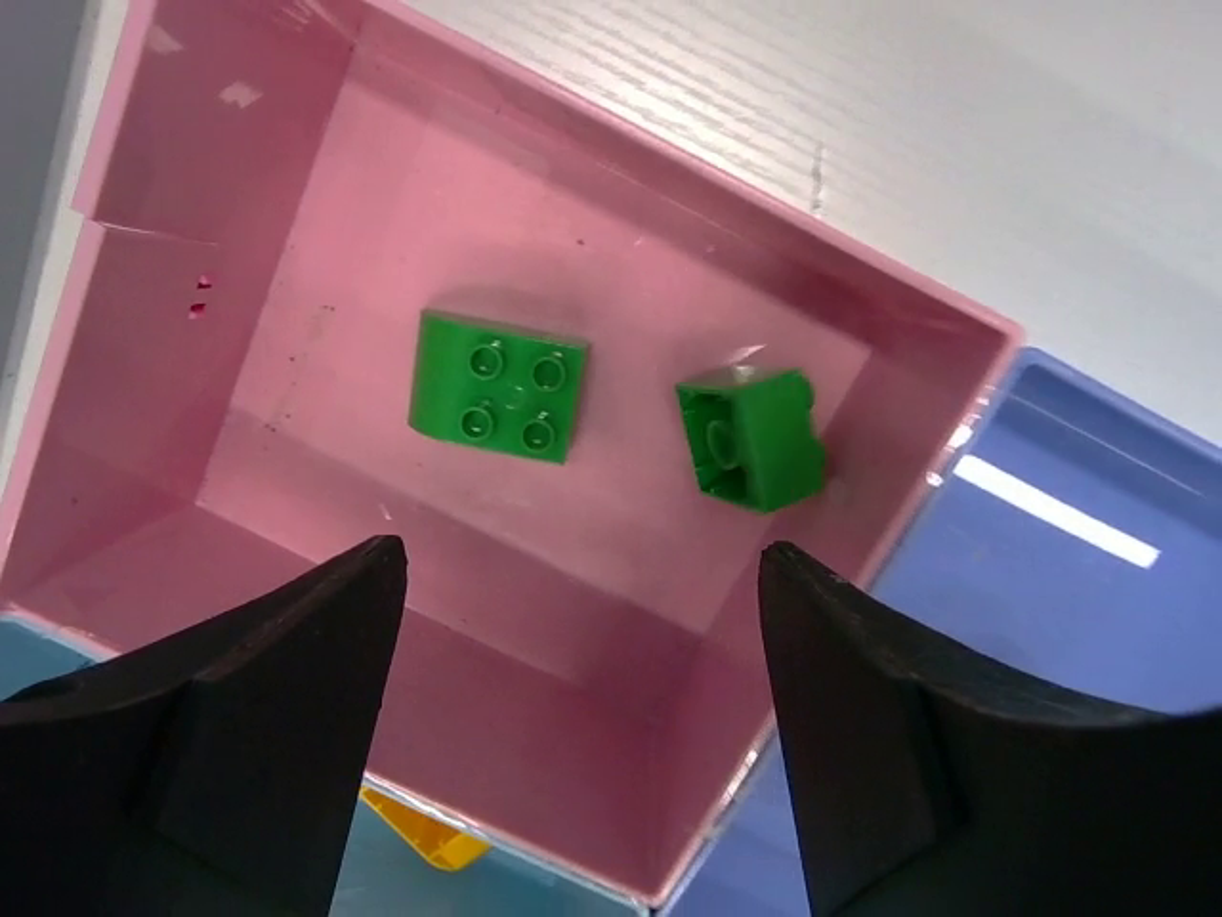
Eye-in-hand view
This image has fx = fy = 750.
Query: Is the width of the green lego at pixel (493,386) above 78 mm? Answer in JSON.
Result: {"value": false}
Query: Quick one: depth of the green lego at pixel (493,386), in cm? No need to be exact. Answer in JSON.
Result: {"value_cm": 19}
